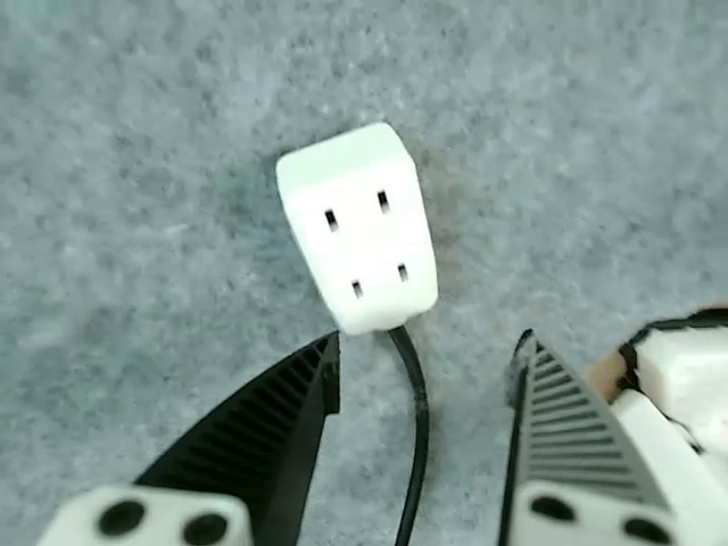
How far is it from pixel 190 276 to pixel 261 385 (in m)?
0.04

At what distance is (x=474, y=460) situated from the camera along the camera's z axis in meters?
0.21

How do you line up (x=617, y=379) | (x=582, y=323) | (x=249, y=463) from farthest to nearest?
(x=617, y=379) → (x=582, y=323) → (x=249, y=463)

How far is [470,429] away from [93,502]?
0.15 m

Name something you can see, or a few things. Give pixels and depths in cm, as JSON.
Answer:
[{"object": "outlet socket", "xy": [358, 228], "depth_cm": 11.2}]

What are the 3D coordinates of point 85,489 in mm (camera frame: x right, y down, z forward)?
(-91, 70, 168)

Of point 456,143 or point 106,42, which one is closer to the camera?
point 106,42

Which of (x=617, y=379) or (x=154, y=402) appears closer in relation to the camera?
(x=154, y=402)

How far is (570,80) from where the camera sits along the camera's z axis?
0.13m

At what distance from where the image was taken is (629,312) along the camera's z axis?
172 millimetres

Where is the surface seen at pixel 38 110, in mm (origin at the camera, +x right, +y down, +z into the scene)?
(-67, -34, 106)

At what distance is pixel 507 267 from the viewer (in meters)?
0.16

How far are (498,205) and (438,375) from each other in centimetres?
6.4

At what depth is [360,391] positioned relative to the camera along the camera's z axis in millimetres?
172

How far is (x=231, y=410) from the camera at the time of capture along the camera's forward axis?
0.324 ft

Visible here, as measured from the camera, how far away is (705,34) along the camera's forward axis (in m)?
0.13

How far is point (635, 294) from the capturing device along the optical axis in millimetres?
169

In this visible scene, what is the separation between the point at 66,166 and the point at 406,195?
0.07 metres
